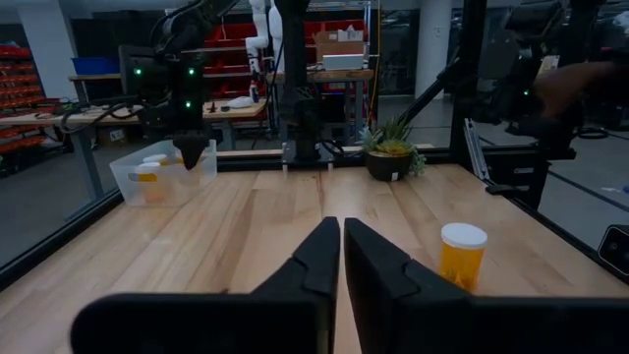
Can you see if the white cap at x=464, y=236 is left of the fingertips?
no

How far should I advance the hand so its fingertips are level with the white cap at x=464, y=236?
approx. 200 millimeters

